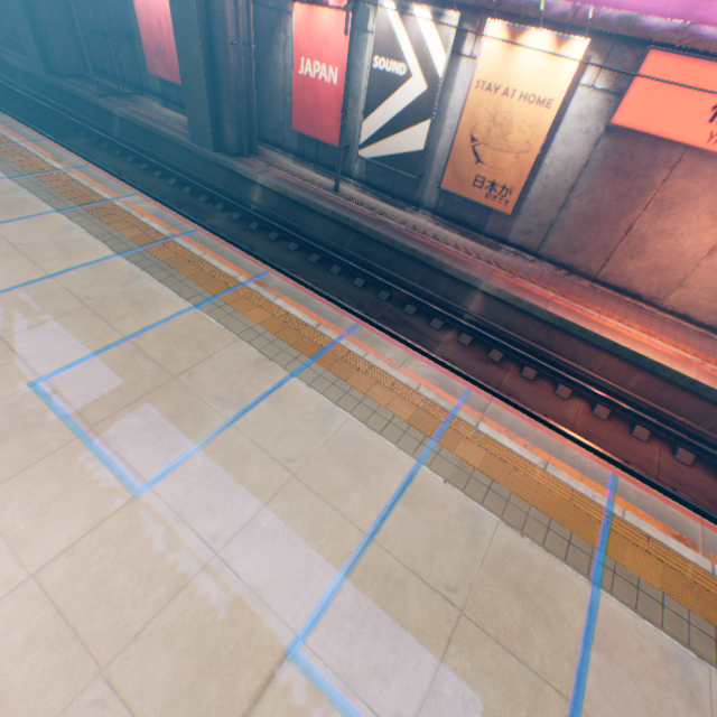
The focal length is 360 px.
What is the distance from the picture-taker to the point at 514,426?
725cm

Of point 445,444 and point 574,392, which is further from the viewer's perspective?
point 574,392

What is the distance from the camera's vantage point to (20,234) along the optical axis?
920 centimetres

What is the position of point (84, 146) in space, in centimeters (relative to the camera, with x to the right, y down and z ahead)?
(-1299, -1007, 1700)

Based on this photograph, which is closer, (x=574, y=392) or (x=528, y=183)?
(x=574, y=392)

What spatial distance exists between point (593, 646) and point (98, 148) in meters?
24.1

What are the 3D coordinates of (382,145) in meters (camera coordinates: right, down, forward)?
(0.88, -7.77, 13.05)

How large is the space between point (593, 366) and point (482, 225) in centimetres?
621

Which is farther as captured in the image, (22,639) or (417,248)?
(417,248)

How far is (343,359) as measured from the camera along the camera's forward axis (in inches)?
308

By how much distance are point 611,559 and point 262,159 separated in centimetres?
1765

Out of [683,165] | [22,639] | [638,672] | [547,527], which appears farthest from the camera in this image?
[683,165]

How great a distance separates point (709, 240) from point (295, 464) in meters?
12.4

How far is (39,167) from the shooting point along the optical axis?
1204cm

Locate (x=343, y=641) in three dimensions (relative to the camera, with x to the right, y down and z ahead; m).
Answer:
(-0.18, 3.45, 4.37)

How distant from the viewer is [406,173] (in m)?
13.1

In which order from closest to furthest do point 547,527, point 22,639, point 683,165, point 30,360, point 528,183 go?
1. point 22,639
2. point 547,527
3. point 30,360
4. point 683,165
5. point 528,183

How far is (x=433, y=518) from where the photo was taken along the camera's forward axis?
5.62m

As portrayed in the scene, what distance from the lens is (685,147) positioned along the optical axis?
909 cm

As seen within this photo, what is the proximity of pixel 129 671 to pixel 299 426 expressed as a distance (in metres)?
3.64

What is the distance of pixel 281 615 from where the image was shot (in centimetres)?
446

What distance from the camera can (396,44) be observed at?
1117cm

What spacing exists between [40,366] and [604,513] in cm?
1027
